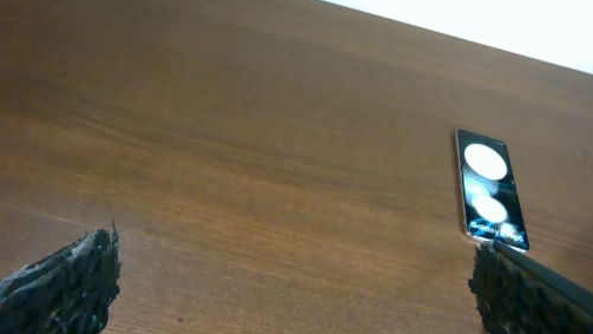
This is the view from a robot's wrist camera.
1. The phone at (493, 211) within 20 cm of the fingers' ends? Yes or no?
no
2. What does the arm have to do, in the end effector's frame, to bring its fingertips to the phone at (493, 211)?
right by 21.6 cm, down by 20.9 cm, forward by 27.6 cm
